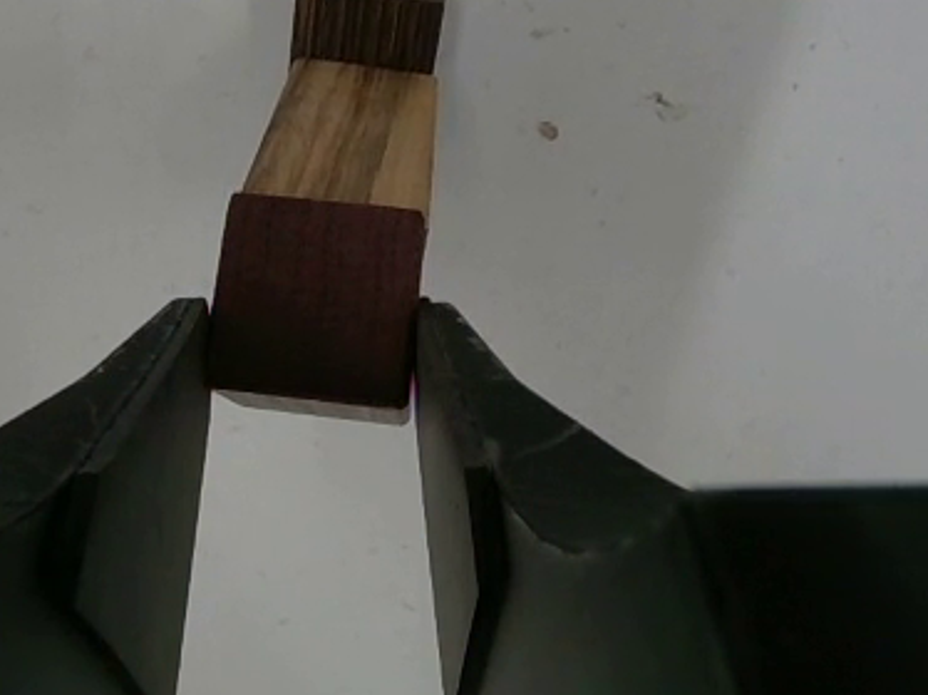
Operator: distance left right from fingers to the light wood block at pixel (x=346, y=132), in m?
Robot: Right by 0.006 metres
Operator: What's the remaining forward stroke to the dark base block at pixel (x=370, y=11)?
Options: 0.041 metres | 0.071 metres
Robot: 0.071 metres
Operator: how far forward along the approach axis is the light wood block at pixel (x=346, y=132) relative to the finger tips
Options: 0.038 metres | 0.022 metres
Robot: 0.038 metres
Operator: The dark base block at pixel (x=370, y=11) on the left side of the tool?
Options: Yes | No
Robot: No
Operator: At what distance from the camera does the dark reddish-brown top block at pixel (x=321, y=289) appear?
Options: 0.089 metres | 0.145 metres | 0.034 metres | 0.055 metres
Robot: 0.145 metres
